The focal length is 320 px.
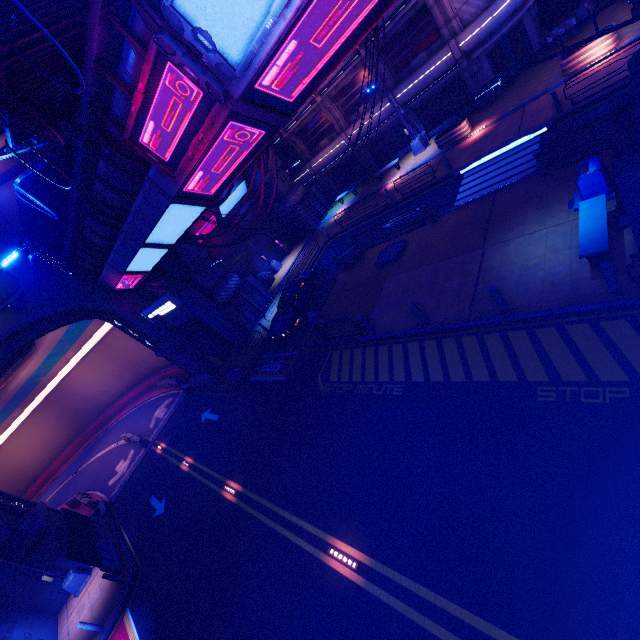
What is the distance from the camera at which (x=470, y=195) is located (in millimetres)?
16562

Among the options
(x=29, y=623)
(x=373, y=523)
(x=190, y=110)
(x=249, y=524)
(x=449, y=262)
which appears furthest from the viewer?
(x=29, y=623)

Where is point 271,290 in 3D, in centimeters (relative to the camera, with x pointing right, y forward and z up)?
(-445, 2938, 271)

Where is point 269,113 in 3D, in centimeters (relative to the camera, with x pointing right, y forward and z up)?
(-123, 779, 502)

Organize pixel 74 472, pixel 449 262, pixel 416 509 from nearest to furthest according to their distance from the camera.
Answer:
pixel 416 509
pixel 449 262
pixel 74 472

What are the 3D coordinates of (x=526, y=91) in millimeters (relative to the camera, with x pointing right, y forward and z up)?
(12422, 19250, 13746)

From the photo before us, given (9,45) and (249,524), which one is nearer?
(9,45)

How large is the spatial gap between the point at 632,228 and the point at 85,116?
14985mm

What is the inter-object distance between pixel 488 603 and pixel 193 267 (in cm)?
2409

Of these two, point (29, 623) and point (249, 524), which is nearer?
point (249, 524)

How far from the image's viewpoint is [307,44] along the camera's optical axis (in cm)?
621

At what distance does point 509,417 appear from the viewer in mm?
8359

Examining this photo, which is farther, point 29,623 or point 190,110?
point 29,623

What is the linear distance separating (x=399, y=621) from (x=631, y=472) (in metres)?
5.81

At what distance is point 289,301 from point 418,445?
13.1m

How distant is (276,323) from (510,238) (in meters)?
13.6

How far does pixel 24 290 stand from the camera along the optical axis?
19219 millimetres

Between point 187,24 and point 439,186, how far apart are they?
1717 cm

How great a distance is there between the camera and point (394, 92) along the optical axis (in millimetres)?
23344

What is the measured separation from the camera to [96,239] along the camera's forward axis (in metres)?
16.7

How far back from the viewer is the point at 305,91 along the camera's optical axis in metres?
7.41

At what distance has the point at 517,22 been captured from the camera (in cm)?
2017

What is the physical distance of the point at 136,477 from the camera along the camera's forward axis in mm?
23656
